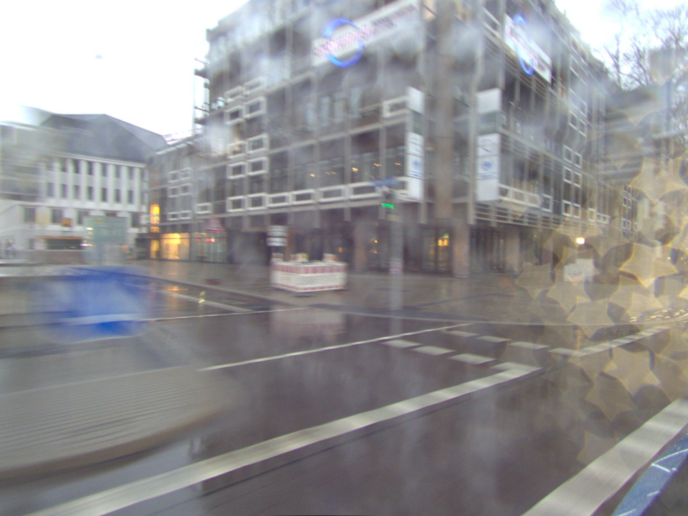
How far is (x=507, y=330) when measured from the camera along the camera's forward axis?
359 inches

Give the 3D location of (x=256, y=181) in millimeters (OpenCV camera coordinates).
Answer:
(-7657, -6415, 36688)

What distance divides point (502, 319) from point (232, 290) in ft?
31.8

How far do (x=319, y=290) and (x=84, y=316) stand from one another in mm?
12113

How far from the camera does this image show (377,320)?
991 cm

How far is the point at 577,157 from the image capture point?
1348 inches

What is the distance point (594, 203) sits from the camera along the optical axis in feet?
143

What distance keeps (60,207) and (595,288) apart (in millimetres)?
58623

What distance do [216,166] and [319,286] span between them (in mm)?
23198

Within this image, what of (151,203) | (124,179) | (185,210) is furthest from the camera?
(124,179)

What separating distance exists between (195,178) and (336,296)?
2495 centimetres

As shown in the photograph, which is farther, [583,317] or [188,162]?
[188,162]

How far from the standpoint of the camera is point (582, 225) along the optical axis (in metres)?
36.2

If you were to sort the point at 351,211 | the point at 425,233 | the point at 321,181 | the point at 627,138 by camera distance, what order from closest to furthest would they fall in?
the point at 627,138
the point at 351,211
the point at 321,181
the point at 425,233

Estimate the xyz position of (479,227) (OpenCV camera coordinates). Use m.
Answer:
(9.88, -2.16, 31.67)

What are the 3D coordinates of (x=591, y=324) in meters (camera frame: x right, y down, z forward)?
(5.76, 1.50, 10.28)

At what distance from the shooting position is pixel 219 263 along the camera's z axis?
125ft

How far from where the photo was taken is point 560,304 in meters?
13.7

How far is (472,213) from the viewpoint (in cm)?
2139

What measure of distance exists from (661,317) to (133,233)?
61.0 m

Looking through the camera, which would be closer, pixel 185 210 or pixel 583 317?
pixel 583 317

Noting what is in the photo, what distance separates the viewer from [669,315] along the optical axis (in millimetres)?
12114

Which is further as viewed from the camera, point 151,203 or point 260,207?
point 151,203
